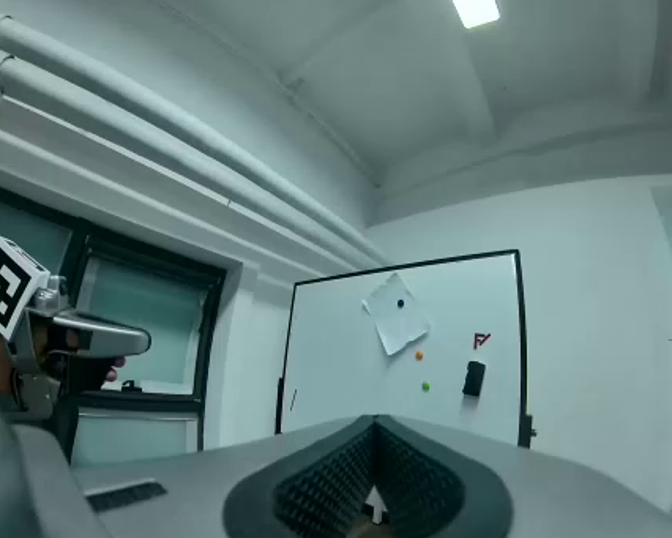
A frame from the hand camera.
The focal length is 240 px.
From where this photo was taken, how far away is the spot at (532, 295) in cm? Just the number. 115.2
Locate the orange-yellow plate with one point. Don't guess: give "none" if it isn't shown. none
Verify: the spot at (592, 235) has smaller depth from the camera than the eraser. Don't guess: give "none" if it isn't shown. nope
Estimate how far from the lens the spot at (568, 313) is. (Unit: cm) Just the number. 96.5
